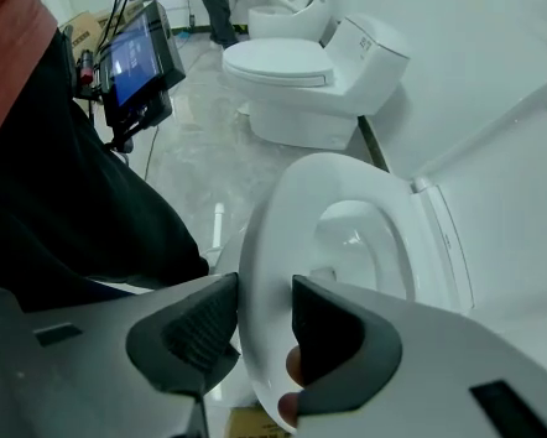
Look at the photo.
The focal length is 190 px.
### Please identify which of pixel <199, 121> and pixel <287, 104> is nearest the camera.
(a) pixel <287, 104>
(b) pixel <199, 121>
(a)

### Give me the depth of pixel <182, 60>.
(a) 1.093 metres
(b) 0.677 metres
(a)

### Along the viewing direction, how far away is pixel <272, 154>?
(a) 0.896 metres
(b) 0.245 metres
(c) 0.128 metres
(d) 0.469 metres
(a)

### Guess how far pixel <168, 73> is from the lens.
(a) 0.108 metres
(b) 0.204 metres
(a)

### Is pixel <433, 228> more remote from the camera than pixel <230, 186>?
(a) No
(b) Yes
(a)

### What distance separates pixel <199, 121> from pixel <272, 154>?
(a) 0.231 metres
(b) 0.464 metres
(b)

